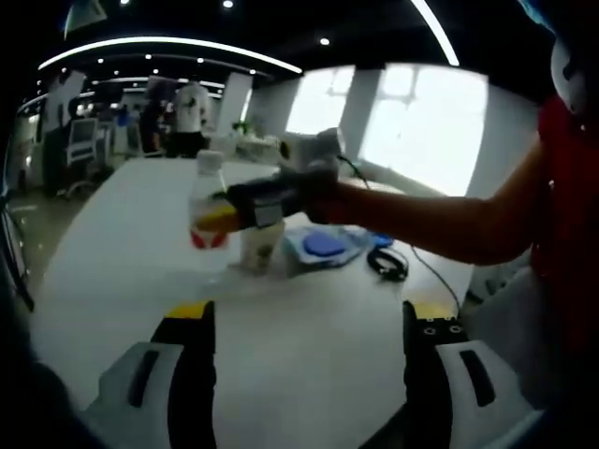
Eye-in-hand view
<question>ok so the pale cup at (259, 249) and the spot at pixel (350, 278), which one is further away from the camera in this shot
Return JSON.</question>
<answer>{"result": "spot at pixel (350, 278)"}</answer>
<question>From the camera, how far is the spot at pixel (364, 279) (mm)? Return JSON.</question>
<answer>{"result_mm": 362}</answer>
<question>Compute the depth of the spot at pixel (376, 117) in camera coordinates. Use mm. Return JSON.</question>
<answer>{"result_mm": 2664}</answer>
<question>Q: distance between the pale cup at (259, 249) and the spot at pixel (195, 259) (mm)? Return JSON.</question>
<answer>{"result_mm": 112}</answer>
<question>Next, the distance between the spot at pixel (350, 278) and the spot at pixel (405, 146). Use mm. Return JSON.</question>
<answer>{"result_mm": 2641}</answer>
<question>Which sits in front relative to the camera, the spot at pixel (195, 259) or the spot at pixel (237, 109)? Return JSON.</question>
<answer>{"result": "spot at pixel (195, 259)"}</answer>
